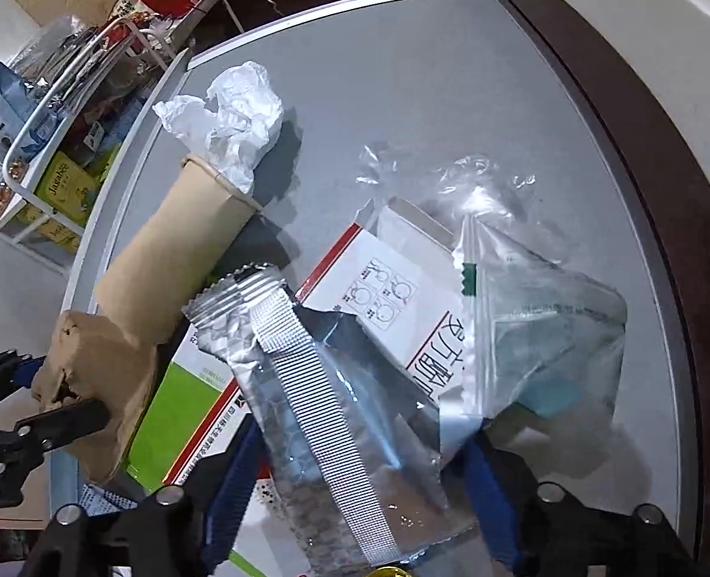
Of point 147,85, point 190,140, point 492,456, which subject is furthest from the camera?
point 147,85

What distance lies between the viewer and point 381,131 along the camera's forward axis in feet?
0.69

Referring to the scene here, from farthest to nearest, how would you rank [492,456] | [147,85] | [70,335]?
[147,85] > [70,335] > [492,456]

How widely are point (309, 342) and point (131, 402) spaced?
0.12 meters

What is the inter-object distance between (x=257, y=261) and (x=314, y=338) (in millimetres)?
112

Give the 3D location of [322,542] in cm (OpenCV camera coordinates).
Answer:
(-1.1, 8.1, 9.8)

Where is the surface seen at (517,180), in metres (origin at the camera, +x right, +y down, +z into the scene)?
(0.082, -0.058, 0.171)

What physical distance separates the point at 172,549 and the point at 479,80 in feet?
0.91

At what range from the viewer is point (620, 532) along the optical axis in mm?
53

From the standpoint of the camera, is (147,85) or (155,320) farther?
(147,85)

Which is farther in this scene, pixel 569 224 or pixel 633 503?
pixel 569 224

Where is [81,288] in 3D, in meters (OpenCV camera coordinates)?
(-0.213, -0.007, 0.230)

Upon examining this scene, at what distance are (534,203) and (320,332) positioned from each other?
0.422 ft

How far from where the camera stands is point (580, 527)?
0.05 meters

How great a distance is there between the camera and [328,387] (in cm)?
9.5

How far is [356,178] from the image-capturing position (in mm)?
200

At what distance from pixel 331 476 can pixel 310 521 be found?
0.067ft

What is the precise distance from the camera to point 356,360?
0.321 ft

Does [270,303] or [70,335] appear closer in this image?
[270,303]

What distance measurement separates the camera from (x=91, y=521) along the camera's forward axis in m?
0.06

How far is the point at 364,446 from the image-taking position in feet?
0.31

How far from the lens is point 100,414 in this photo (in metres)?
0.14
